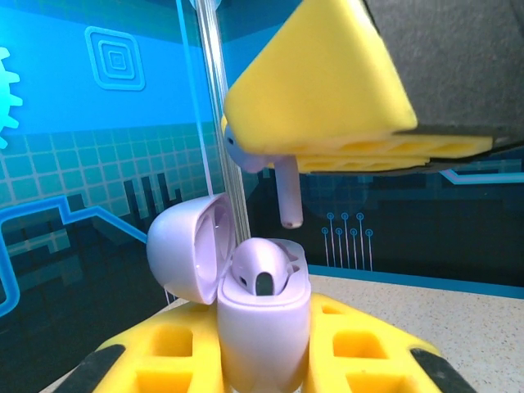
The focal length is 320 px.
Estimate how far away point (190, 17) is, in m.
0.797
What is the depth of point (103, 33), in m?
0.611
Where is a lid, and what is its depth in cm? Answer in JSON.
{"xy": [191, 241], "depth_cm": 6.5}
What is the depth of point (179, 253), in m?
0.066
